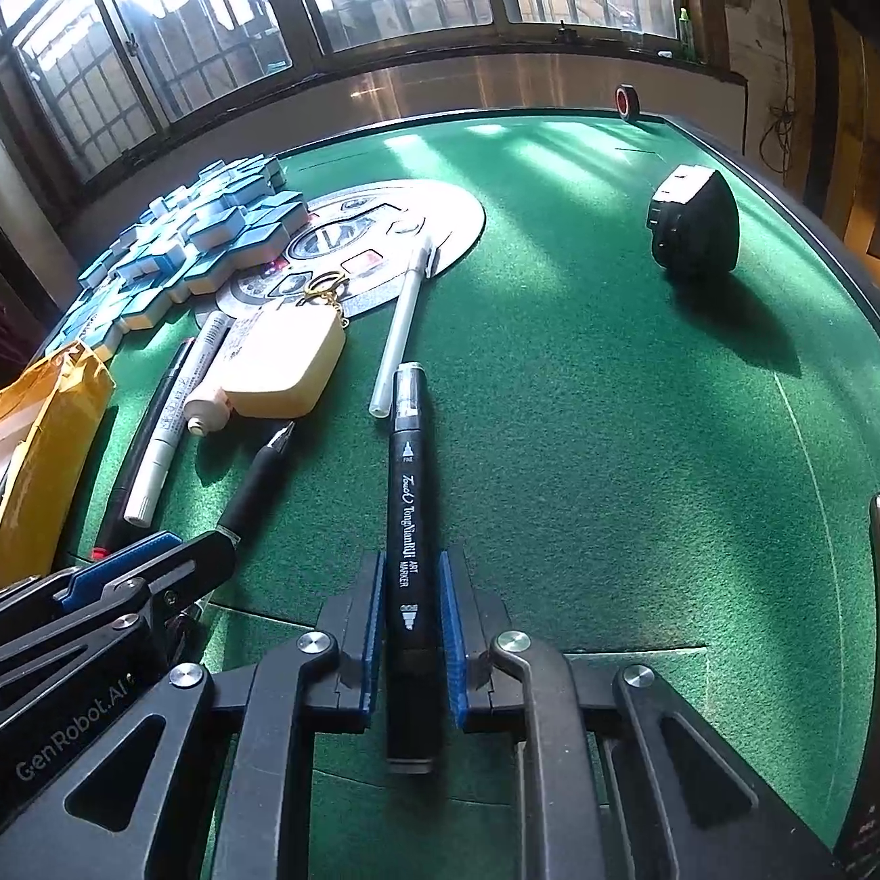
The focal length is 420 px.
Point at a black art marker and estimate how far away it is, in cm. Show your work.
Location: (409, 514)
Edge pixels: (385, 569), (437, 568)
Size in pixels = sqrt((437 - 385)^2 + (569 - 568)^2) = 52 px
Real size ≈ 1.5 cm
Distance from the camera = focal length * real size / size in pixels = 420 * 1.5 / 52 = 12.1 cm
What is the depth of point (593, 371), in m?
0.162
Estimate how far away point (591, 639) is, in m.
0.109
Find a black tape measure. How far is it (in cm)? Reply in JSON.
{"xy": [694, 224], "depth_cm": 14.8}
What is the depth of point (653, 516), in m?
0.123
